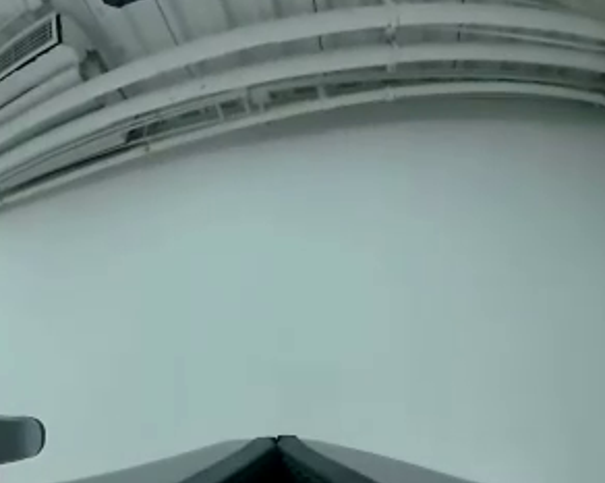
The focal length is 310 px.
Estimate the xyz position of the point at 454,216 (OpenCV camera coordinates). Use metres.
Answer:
(0.549, -0.098, 1.092)

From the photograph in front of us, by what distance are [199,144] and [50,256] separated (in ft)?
3.303

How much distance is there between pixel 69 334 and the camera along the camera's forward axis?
1059 mm

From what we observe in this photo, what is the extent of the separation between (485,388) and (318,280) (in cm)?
60.2

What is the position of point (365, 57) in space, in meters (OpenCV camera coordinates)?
(0.264, -0.757, 1.212)

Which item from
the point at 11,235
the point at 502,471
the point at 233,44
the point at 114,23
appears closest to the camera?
the point at 502,471

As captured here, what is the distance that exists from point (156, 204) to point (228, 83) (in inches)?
25.24

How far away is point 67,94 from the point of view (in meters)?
1.226

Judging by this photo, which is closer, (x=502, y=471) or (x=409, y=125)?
(x=502, y=471)

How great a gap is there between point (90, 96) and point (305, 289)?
4.371 feet

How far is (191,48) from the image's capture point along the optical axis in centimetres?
115.5

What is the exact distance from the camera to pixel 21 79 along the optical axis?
1.199 meters

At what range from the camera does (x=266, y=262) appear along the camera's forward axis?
3.631 feet

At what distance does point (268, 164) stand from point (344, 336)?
2.822ft

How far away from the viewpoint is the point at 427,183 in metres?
1.201

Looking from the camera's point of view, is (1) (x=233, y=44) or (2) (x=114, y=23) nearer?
(1) (x=233, y=44)

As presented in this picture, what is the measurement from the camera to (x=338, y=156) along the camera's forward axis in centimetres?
136.7

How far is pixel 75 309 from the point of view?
113.0 centimetres

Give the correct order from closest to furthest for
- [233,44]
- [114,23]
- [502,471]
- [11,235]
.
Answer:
[502,471], [233,44], [114,23], [11,235]

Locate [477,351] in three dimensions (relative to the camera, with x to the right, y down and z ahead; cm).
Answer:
(51.0, 30.2, 81.1)

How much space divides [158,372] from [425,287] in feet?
3.017

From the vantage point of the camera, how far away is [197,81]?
1.271m

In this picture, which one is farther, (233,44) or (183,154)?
(183,154)
